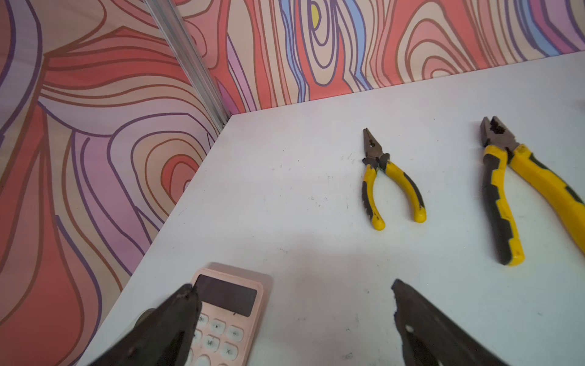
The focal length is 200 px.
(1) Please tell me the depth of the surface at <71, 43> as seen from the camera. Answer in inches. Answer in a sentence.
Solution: The distance between the lens and the surface at <71, 43> is 10.4 in.
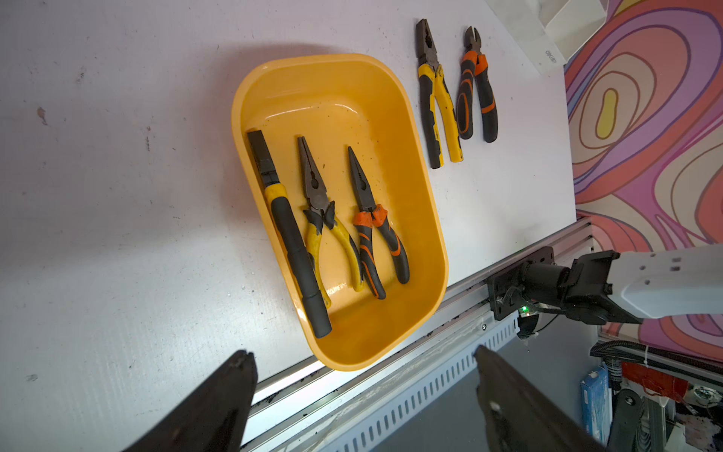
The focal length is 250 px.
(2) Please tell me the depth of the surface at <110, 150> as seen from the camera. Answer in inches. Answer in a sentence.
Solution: The distance between the lens and the surface at <110, 150> is 7.4 in.
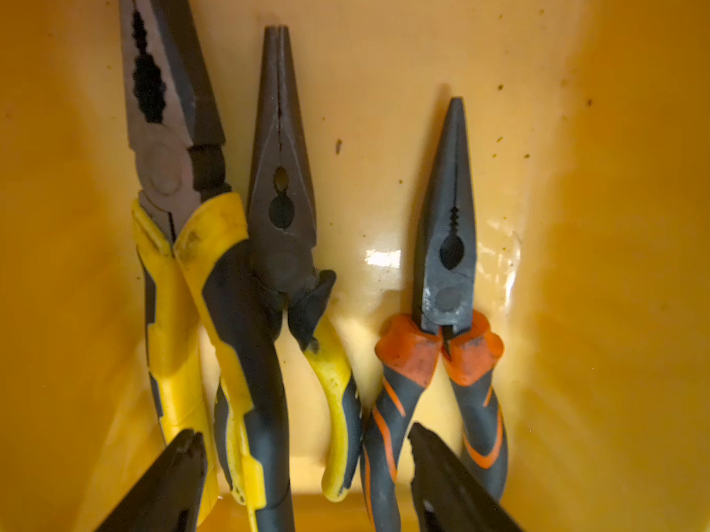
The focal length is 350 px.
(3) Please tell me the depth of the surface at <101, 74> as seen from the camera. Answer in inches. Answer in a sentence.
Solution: The distance between the lens and the surface at <101, 74> is 3.3 in.
